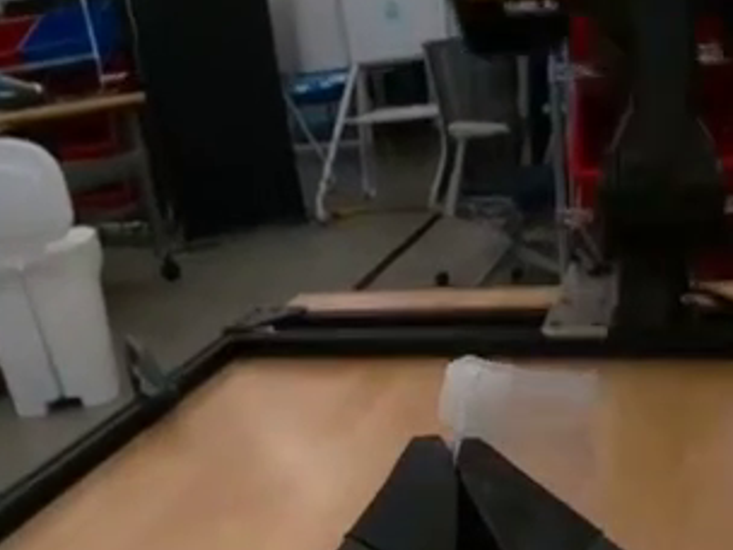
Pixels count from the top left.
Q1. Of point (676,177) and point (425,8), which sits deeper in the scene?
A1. Point (425,8).

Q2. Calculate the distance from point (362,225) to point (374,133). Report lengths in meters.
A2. Approx. 0.71 m.

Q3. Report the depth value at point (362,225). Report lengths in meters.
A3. Approx. 4.59 m.

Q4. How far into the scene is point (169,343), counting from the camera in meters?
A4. Approx. 3.08 m.

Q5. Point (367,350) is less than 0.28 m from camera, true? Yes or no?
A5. No.

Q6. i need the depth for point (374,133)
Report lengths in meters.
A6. Approx. 4.97 m.

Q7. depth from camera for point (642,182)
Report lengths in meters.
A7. Approx. 0.54 m.

